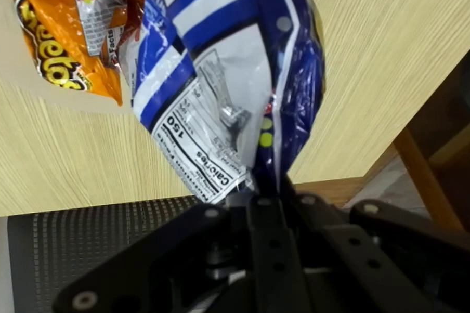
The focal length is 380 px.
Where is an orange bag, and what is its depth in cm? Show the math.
Location: (68, 1)
Edges: (24, 33), (121, 33)
Apparent size = 121 - 24 = 97 px
Real size: about 5.4 cm
Distance from the camera = focal length * real size / apparent size = 380 * 5.4 / 97 = 21.2 cm
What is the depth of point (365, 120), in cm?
56.0
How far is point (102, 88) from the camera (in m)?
0.25
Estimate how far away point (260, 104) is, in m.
0.12
